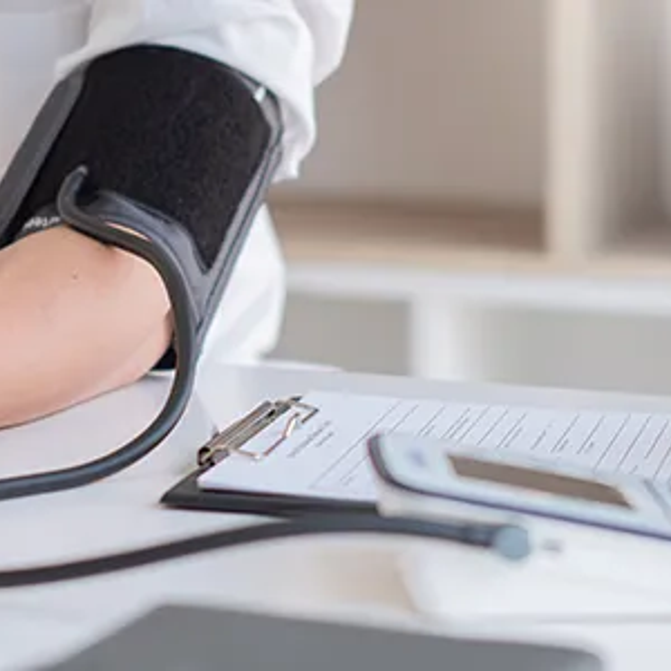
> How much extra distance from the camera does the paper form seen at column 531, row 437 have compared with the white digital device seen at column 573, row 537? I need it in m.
0.23 metres.
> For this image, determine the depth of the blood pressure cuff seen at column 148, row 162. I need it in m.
1.45 metres.
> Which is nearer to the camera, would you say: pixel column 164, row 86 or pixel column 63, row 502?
Pixel column 63, row 502.
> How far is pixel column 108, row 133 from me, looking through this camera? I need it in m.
1.47 metres.
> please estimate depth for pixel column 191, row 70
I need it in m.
1.49 metres.
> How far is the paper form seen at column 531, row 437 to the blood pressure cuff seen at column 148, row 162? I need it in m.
0.23 metres.
